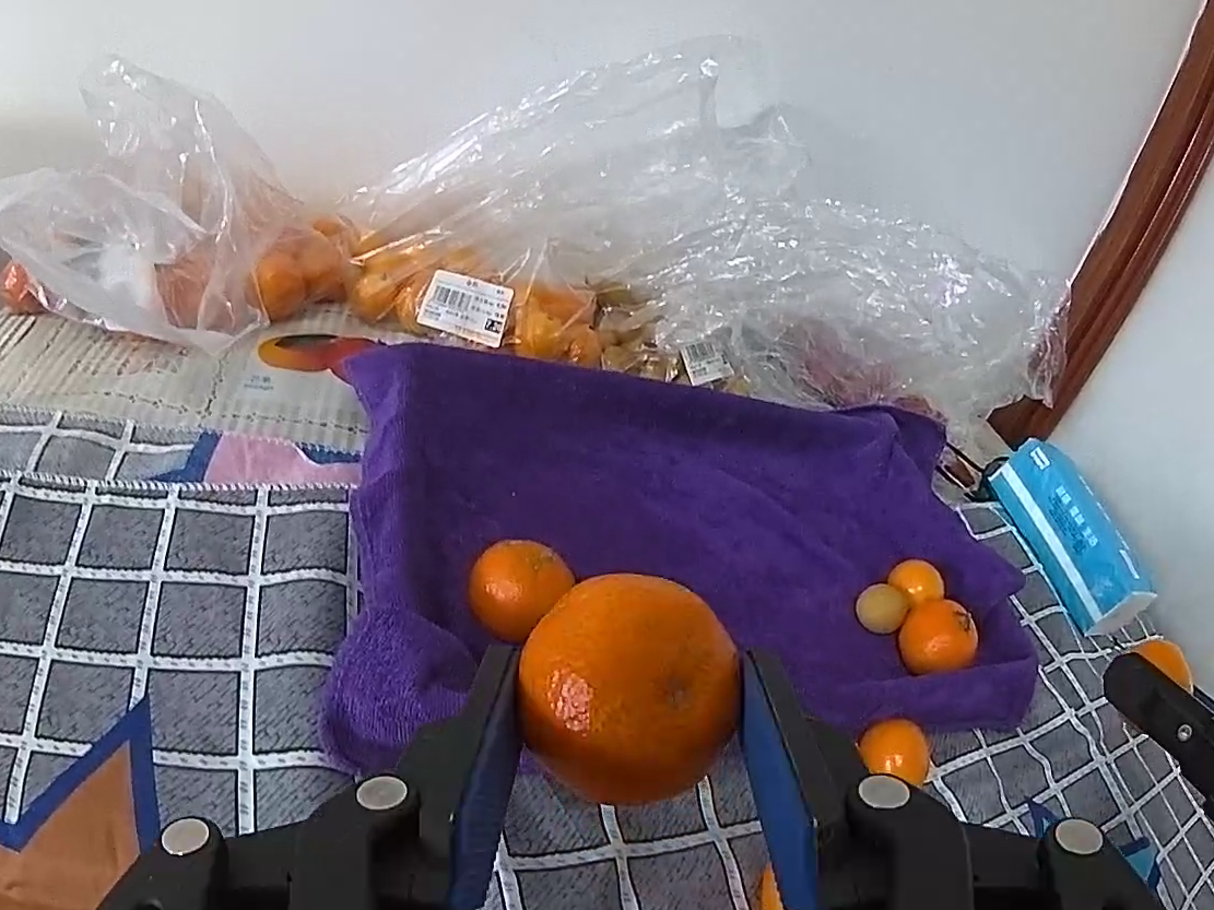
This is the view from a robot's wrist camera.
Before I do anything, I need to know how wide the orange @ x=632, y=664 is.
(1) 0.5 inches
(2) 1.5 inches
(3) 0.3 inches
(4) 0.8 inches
2

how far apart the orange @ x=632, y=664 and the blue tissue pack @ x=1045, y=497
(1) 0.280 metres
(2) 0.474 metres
2

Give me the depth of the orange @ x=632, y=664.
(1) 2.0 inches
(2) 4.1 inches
2

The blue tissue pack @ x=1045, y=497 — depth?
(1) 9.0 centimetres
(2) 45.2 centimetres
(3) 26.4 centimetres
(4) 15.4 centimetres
2

